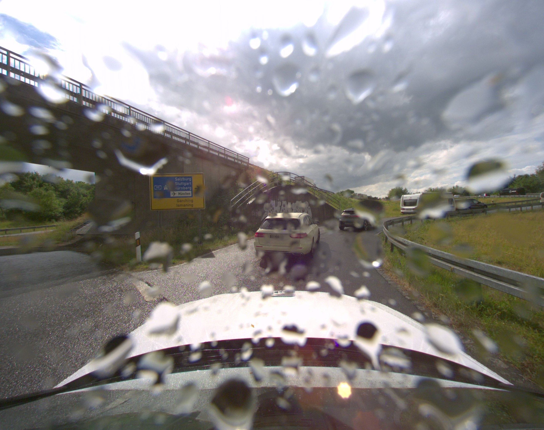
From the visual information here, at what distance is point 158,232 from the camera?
39.1 ft

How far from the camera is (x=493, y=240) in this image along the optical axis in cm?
884

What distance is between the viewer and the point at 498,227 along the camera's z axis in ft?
42.4

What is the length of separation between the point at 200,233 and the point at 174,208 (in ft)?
8.78

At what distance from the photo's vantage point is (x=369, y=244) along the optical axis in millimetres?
8776

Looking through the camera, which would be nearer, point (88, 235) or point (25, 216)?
point (88, 235)

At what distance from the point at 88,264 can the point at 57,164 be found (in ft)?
43.1

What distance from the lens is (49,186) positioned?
62.0 meters

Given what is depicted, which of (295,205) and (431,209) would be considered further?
(431,209)

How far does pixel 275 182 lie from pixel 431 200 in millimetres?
16470

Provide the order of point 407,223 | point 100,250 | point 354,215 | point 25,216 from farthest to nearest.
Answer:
point 25,216
point 407,223
point 354,215
point 100,250

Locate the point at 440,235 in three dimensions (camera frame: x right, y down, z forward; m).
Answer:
(8.49, 1.12, 10.48)

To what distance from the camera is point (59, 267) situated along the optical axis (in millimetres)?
6616

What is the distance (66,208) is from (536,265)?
71.0m

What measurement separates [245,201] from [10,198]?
60619mm

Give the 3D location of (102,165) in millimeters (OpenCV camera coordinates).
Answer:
(-13027, -3561, 15328)

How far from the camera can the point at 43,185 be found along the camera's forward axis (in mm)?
58777

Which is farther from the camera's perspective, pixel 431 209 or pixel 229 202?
pixel 431 209

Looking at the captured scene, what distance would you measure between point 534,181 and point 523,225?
78.2 m

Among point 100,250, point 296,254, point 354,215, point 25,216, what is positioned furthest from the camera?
point 25,216

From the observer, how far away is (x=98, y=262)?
24.0 ft

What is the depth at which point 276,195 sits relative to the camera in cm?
1764

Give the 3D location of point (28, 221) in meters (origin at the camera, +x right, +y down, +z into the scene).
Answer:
(-50.86, 1.53, 41.82)
